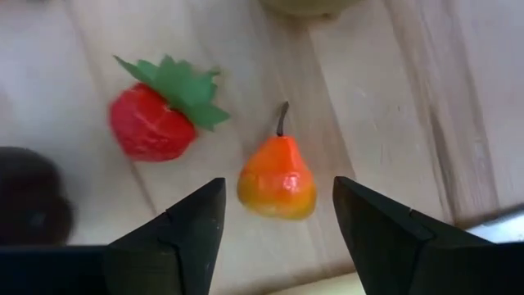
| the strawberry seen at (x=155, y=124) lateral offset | Left by 4.7cm |
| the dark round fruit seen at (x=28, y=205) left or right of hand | Left |
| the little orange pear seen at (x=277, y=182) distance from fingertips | 1.9cm |
